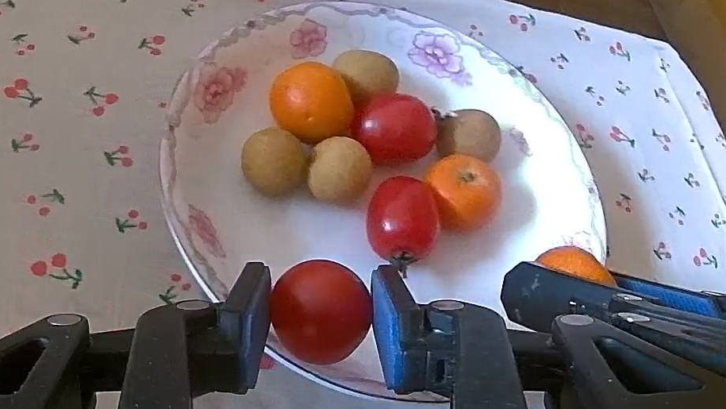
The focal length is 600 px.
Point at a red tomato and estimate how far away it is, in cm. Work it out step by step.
Position in the image: (321, 306)
Opposite edges: (283, 273), (356, 346)
Apparent size = sqrt((356 - 283)^2 + (346 - 273)^2) = 103 px
Real size ≈ 2.6 cm
Distance = focal length * real size / apparent size = 600 * 2.6 / 103 = 15.1 cm
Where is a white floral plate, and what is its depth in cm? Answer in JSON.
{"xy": [224, 227], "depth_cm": 21.4}
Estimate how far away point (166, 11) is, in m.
0.291
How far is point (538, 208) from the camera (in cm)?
25.5
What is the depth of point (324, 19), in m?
0.272
